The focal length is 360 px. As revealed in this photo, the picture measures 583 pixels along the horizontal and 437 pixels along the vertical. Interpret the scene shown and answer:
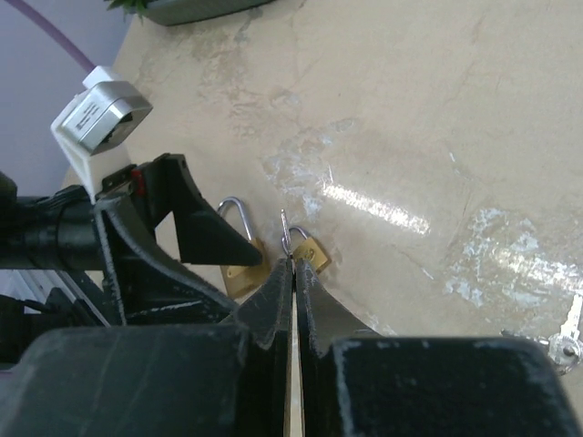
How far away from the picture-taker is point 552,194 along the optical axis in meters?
0.25

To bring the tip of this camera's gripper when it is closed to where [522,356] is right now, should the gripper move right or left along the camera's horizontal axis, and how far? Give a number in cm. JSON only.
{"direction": "right", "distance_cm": 2.2}

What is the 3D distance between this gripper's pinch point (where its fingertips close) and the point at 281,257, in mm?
227

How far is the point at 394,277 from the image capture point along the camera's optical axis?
0.30 meters

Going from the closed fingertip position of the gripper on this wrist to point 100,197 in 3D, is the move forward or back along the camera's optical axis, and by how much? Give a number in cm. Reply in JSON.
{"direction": "forward", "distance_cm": 7.6}

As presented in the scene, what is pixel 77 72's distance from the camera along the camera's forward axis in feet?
2.21

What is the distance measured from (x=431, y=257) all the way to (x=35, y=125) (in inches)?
28.68

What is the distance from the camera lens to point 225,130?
0.46 metres

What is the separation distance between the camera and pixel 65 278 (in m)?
0.61

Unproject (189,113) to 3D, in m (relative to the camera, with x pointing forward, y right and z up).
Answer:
(0.516, -0.159, 0.160)

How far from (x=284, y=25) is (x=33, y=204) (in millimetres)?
350

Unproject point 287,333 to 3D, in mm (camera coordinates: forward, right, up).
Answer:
(77, -2, -24)

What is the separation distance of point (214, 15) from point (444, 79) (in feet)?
1.23

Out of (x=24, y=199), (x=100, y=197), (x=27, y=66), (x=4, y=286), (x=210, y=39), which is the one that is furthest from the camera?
(x=4, y=286)

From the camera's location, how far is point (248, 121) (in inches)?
17.41

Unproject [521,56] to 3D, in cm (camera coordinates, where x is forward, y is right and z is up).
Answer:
(28.4, 17.9, 13.4)

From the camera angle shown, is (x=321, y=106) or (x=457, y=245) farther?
(x=321, y=106)

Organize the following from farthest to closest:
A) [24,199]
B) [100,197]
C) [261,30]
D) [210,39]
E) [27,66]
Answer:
[27,66] → [210,39] → [261,30] → [24,199] → [100,197]

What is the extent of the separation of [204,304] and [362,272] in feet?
0.47

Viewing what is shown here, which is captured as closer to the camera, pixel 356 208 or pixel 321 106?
pixel 356 208

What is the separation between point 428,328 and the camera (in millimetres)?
277

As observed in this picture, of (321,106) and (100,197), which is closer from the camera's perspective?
(100,197)

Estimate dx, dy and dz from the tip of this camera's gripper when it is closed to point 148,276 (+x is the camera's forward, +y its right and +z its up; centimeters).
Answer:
(7.5, -9.3, -1.5)

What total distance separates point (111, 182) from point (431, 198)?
0.802ft

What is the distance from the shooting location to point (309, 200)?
36.6cm

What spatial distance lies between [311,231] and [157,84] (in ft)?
1.34

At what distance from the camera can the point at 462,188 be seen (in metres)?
0.29
